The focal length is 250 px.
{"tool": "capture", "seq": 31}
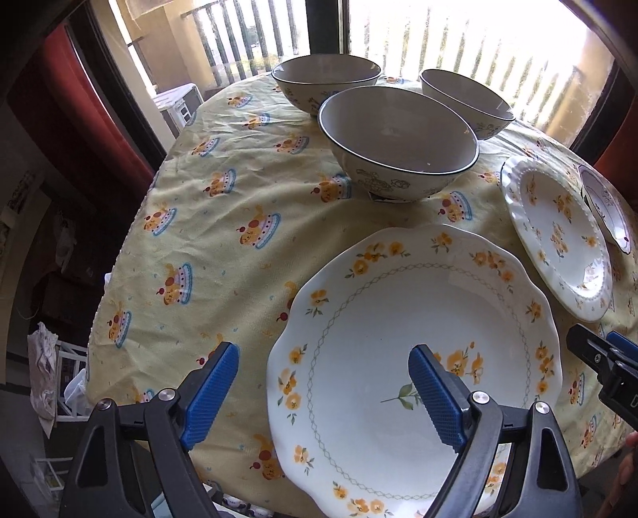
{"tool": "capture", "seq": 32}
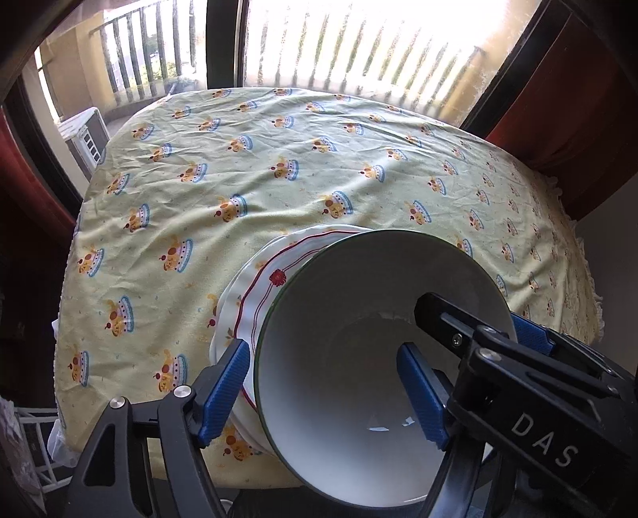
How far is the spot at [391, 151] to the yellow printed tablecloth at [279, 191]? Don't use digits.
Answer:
Twenty centimetres
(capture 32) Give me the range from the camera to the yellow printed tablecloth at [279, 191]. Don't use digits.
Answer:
Twenty-seven centimetres
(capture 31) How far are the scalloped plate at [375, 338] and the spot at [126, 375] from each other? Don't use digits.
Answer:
Twenty-one centimetres
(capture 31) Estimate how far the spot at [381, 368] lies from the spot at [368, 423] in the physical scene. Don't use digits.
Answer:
Four centimetres
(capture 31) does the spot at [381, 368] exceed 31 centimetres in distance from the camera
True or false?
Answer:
False
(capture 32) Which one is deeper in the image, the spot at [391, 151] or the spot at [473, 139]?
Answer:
The spot at [473, 139]
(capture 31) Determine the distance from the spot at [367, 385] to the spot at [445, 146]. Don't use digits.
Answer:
Twenty centimetres
